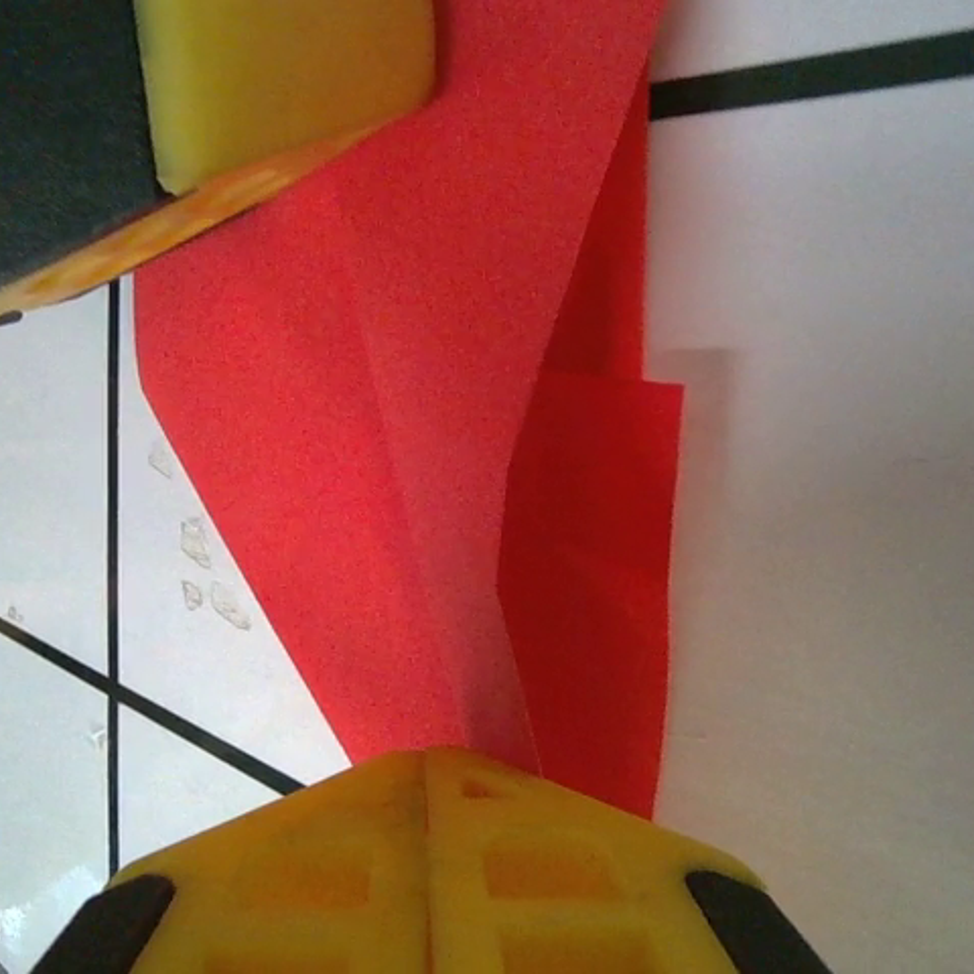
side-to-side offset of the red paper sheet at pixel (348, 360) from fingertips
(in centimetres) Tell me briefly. Looks like 1.1cm to the left.
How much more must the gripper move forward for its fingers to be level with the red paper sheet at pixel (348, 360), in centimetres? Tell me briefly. About 4.3cm, forward only.
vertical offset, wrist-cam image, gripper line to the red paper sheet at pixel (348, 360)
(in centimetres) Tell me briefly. 3.9cm up.
